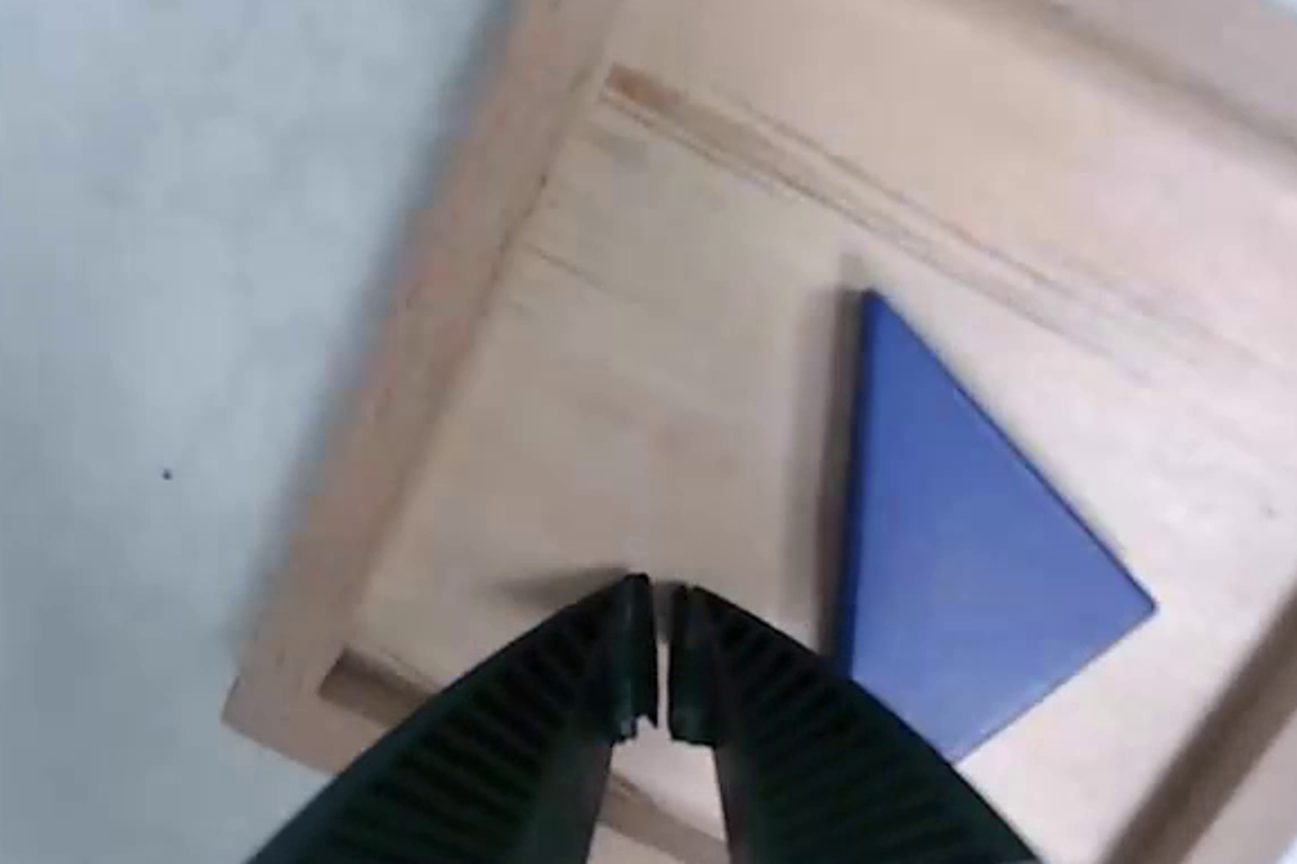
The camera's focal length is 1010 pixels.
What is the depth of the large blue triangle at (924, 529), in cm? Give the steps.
True span ≈ 2.9 cm
Edges: (839, 605), (1015, 448)
Span in the image = √((1015 - 839)² + (605 - 448)²) = 236 px
Depth = focal length × true span / span in the image = 1010 × 2.9 / 236 = 12.4 cm
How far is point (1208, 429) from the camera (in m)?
0.124
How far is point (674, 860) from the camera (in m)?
0.135
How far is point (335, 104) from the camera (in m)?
0.117
